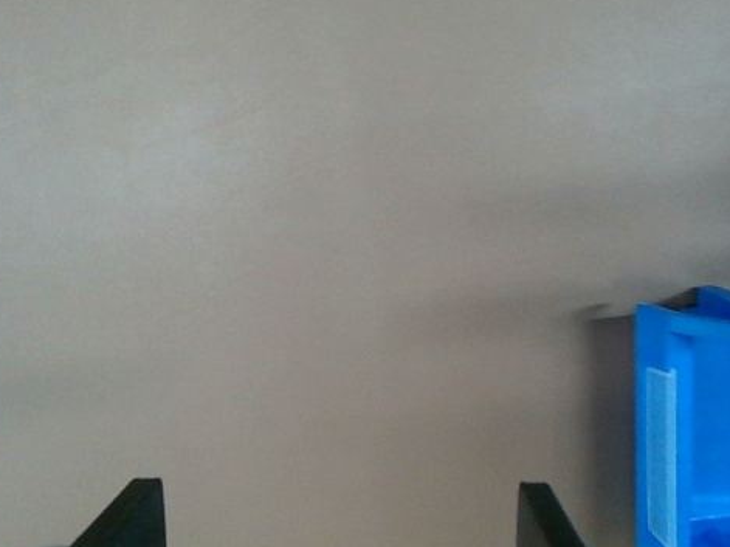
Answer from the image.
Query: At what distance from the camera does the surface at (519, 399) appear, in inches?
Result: Close to 20.6 in.
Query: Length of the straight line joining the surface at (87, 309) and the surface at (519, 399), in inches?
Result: The distance is about 15.1 in.
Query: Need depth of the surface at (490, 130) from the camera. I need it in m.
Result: About 0.490 m from the camera.
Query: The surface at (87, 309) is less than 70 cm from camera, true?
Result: yes
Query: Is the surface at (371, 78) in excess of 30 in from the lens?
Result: no
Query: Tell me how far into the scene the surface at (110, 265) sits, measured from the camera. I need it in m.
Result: It's 0.510 m away.
